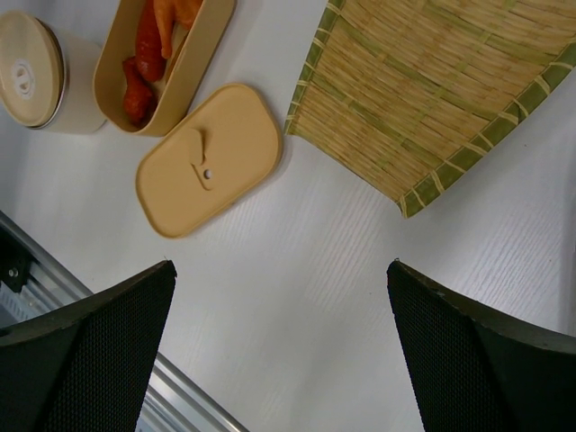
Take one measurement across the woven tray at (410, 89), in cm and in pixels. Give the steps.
Actual size ≈ 16.9 cm
Edges: (290, 108), (535, 108)
Size in pixels = 535 - 290 = 245 px
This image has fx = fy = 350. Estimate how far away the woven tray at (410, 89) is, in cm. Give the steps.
Distance from the camera = focal length · actual size / size in pixels = 350 · 16.9 / 245 = 24.1 cm
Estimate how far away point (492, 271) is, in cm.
26.3
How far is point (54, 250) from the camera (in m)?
0.499
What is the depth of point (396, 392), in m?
0.302
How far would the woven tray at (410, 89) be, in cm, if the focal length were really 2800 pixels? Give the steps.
Distance from the camera = focal length · actual size / size in pixels = 2800 · 16.9 / 245 = 193.1 cm
